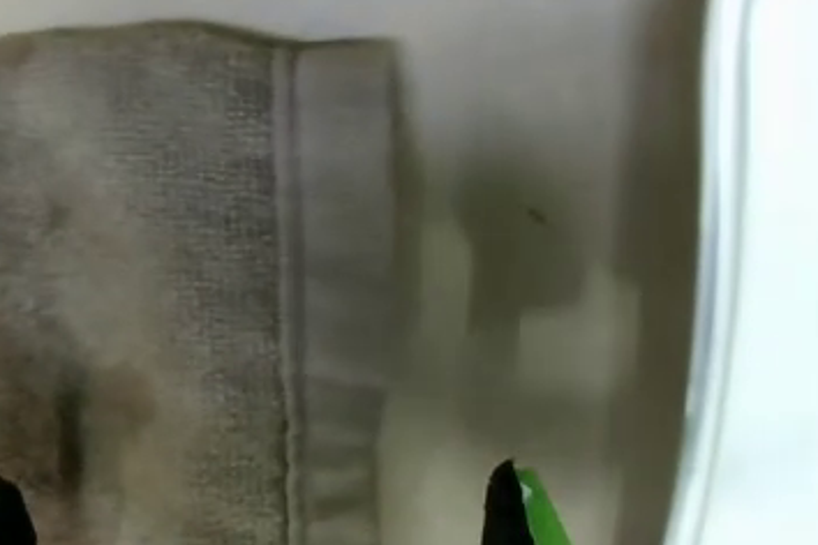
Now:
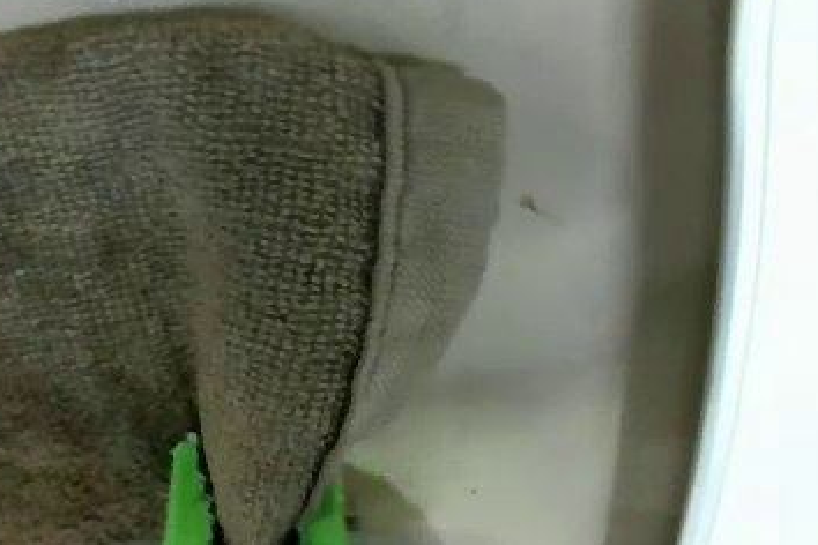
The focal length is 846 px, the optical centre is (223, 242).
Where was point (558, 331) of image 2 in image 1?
[561, 346]
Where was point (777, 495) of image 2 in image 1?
out of view
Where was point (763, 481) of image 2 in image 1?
[776, 539]
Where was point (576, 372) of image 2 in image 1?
[579, 391]
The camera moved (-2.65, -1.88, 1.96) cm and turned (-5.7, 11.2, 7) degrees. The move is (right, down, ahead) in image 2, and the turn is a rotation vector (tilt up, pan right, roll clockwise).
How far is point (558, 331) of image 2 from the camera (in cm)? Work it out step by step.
Match in image 1: (561, 346)
Lens distortion: too large to triangulate
Depth ≈ 15.0 cm
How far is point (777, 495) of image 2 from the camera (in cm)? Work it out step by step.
Match in image 1: out of view, so can't triangulate
Depth ≈ 16.7 cm
